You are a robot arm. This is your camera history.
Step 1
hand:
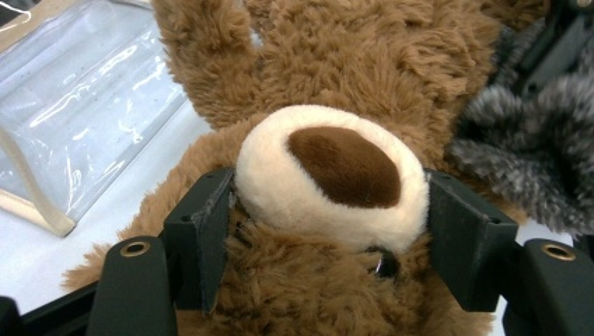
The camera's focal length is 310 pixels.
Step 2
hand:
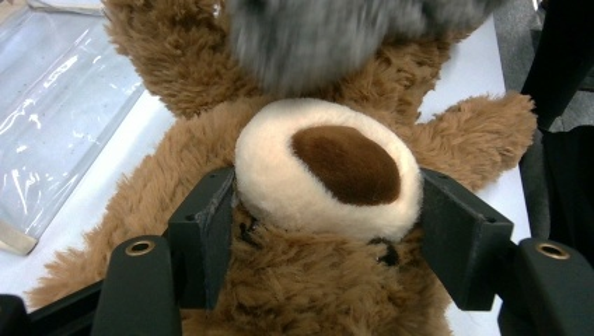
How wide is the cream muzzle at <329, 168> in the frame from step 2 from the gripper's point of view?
about 5.7 cm
